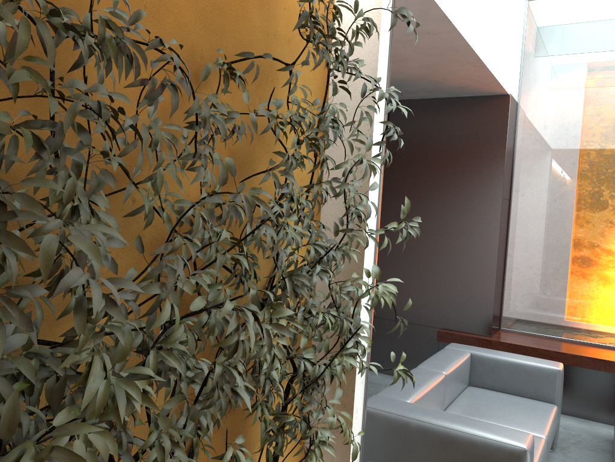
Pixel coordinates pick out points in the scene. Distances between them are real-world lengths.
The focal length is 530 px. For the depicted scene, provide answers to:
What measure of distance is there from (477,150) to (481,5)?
165cm

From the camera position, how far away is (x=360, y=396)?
2.60m

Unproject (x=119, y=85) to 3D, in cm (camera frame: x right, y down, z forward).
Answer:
(-54, -42, 153)

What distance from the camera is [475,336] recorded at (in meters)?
5.30

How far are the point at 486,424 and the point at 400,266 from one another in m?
3.00

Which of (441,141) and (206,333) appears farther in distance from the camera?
(441,141)

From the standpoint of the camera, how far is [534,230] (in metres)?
5.54

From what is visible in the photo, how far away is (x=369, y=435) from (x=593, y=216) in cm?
361

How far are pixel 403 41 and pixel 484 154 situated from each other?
6.32 ft

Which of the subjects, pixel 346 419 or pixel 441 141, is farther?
pixel 441 141

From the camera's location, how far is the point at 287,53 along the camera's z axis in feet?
7.43

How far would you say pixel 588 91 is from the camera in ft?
17.3

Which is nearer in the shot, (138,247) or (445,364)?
(138,247)

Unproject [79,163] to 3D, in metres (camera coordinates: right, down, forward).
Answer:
(-0.52, -0.15, 1.21)

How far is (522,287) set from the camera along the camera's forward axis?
5.59 metres

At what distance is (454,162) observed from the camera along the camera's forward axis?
18.0ft

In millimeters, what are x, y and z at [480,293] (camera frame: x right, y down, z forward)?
(1738, 629, 5341)

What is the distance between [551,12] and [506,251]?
8.16ft

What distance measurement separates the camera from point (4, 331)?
89 cm

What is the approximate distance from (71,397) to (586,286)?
5.32 m

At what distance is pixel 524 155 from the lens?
18.3ft

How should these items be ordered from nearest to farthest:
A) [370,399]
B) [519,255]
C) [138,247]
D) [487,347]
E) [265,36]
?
[138,247]
[265,36]
[370,399]
[487,347]
[519,255]

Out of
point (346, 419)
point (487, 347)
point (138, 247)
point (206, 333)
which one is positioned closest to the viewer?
point (138, 247)
